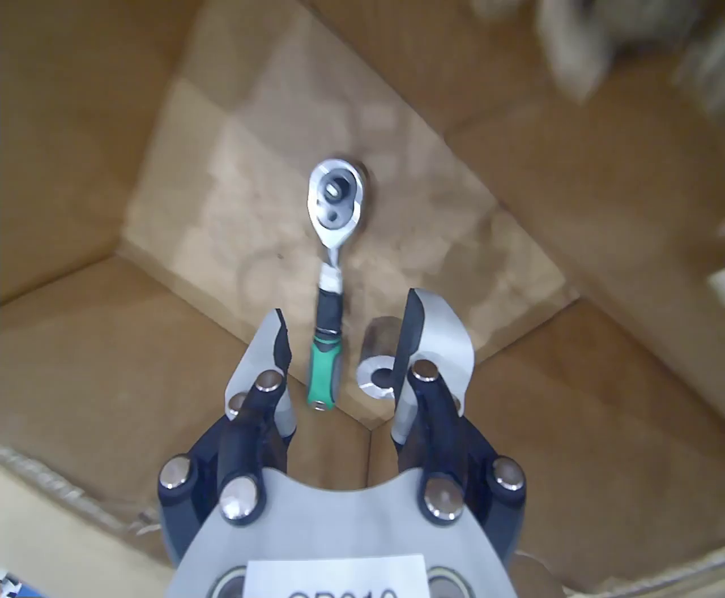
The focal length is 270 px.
**Question:** Where in the image do you see the ratchet wrench, and how far from the camera (in cm)? If something is missing from the image, reply "None".
**Answer:** (331,255), 17 cm

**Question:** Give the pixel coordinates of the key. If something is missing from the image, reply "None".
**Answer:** None

**Question:** Find the short metal cylinder and give the pixel. If something is missing from the image, reply "None".
**Answer:** (379,360)

**Question:** I'm trying to tell which is farther from the camera, pixel (380,430) or the box floor at (238,187). Reply in plain English. If something is missing from the image, reply "None".
**Answer:** Probably pixel (380,430).

